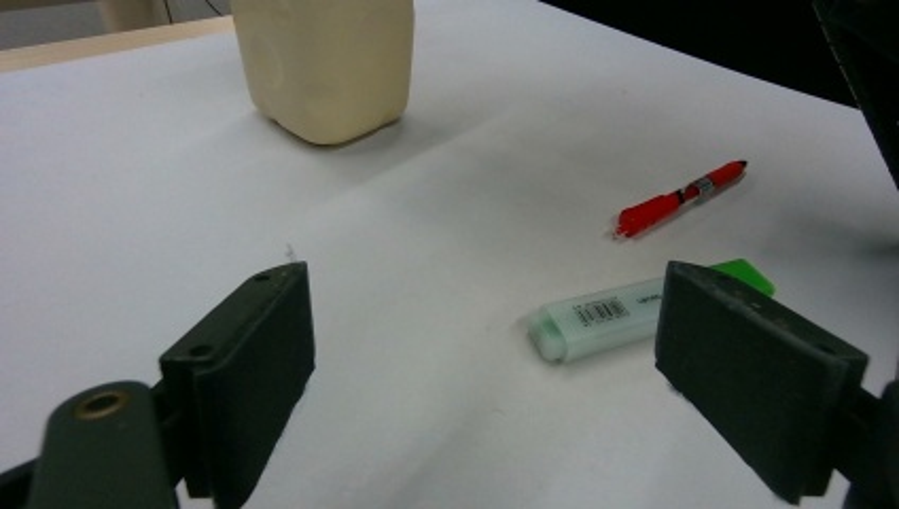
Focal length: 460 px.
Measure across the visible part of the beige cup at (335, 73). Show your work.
True span ≈ 9.8 cm
Endpoints: (244, 73), (410, 73)
Span in pixels = 410 - 244 = 166 px
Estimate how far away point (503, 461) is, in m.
0.158
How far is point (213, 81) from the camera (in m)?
0.331
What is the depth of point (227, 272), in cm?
20.4
